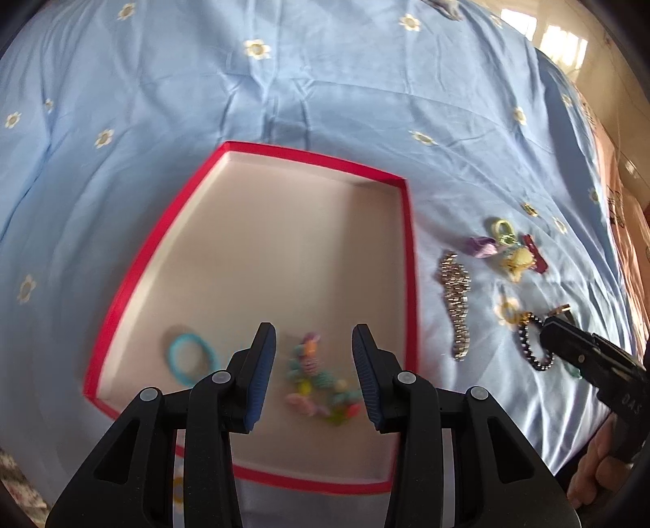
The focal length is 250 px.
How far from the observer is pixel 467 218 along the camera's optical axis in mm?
266

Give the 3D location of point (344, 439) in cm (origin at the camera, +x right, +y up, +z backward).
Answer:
(2.0, -11.4, -13.6)

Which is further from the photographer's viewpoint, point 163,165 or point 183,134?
point 183,134

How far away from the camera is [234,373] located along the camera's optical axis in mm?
80

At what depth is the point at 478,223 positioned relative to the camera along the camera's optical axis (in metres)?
0.264

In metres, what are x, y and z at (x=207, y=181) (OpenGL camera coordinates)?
(-0.112, 0.090, -0.237)

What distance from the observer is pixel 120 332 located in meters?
0.141

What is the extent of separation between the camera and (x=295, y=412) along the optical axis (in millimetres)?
144

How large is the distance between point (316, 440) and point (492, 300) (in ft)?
0.690

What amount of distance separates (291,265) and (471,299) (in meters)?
0.175

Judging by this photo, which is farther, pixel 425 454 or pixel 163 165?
pixel 163 165

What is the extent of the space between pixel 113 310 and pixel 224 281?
0.303ft

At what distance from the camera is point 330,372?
16.0 cm

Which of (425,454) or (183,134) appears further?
(183,134)

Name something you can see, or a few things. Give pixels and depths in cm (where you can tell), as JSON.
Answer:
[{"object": "turquoise hair tie", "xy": [188, 358]}, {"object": "flowered sheet", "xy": [325, 81], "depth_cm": 35.8}, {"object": "blurred colourful bead bracelet", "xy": [320, 382]}, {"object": "red-rimmed white tray", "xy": [260, 151], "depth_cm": 26.0}]

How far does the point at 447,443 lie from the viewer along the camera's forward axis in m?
0.128

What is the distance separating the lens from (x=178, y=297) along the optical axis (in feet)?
0.574

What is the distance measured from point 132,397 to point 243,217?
18.4 cm
